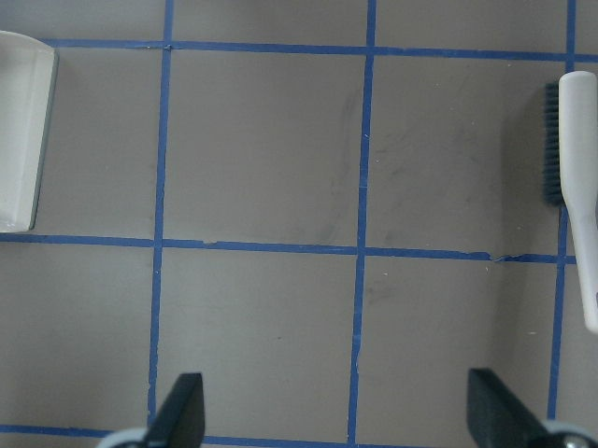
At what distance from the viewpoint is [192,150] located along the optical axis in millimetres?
520

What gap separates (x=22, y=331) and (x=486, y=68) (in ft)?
2.118

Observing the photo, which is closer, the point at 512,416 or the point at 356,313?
the point at 512,416

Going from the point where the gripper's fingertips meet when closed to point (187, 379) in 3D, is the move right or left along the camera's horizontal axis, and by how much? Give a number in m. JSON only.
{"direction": "left", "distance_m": 0.048}

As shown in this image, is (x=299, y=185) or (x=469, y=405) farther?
(x=299, y=185)

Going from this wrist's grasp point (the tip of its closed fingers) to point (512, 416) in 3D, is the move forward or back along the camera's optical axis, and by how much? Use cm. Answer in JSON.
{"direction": "back", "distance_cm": 4.5}

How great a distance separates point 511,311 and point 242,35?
1.513 ft

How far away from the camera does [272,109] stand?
1.694 ft

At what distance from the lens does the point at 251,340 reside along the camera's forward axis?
0.522 metres

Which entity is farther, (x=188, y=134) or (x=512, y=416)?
(x=188, y=134)

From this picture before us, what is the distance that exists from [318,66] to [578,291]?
410 mm

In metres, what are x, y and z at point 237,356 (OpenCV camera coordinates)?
(-0.081, 0.164, 0.523)

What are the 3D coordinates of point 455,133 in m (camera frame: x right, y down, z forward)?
(0.179, -0.104, 0.512)

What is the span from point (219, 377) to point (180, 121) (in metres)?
0.313

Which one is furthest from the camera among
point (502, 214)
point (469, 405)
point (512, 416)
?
point (502, 214)

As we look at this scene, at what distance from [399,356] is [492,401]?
41.3 centimetres

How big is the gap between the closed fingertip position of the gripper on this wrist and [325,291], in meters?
0.361

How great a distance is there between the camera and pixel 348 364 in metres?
0.520

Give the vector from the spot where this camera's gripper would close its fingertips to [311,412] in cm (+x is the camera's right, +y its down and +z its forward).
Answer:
(-0.2, 17.1, 36.3)

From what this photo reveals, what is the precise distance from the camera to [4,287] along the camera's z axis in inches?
20.85

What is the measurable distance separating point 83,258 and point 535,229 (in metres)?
0.545

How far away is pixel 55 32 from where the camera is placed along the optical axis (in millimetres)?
522

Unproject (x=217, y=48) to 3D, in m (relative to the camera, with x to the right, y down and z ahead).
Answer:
(-0.105, -0.208, 0.517)

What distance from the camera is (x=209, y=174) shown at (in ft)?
1.705

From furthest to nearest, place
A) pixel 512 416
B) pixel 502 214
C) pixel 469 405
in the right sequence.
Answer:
1. pixel 502 214
2. pixel 469 405
3. pixel 512 416

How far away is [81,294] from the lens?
1.729ft

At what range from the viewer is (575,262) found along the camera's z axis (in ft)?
1.676
